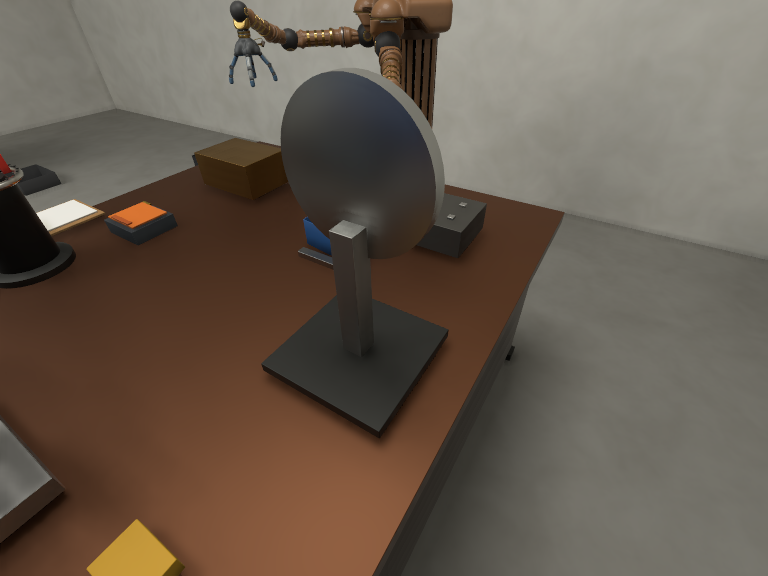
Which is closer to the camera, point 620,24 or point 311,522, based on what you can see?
point 311,522

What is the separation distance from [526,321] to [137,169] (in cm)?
469.8

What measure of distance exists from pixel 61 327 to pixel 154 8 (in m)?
5.693

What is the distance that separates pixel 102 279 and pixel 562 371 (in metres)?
2.210

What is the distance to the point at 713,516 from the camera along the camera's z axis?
1.544 meters

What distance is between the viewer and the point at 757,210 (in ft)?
9.116

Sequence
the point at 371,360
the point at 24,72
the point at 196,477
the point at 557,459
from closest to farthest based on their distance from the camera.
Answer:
the point at 196,477 → the point at 371,360 → the point at 557,459 → the point at 24,72

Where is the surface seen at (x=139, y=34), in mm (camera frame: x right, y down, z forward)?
(-3470, -3598, 5336)

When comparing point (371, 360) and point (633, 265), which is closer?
point (371, 360)

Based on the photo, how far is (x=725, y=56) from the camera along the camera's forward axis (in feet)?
8.012

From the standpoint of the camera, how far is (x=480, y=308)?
118.2cm

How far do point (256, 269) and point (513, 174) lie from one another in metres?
2.986

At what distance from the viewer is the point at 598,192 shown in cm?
328.4

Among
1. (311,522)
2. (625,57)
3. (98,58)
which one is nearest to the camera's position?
(311,522)

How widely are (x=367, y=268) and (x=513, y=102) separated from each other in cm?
310.0

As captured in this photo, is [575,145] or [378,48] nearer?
[378,48]

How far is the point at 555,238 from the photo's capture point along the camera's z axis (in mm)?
3195

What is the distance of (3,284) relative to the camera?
1282 millimetres

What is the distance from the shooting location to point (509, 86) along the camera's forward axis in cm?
320.3

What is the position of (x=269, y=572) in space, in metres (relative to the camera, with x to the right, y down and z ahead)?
(-0.202, 0.501, 0.662)

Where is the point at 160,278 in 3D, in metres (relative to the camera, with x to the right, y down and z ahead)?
(-0.788, -0.034, 1.326)

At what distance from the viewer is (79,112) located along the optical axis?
20.685ft

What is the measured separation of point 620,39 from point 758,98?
95.8 cm
